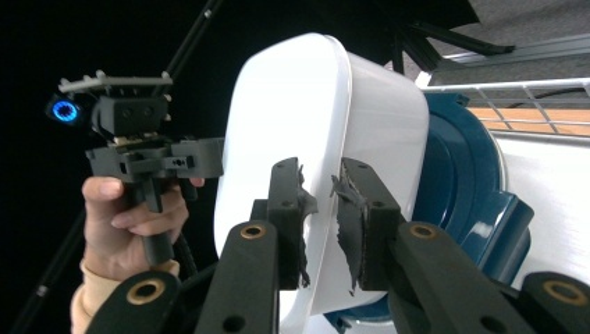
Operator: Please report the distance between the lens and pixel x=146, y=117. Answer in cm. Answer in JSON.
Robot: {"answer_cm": 26.9}
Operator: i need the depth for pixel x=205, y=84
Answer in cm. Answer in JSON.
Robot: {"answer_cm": 103.9}
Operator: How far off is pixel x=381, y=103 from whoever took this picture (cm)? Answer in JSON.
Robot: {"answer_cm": 13.6}
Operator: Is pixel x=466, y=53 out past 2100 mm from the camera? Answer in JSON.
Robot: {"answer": false}
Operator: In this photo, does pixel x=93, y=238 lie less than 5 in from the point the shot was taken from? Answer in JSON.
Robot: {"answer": false}
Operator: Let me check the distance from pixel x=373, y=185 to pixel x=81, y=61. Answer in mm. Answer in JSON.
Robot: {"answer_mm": 1050}
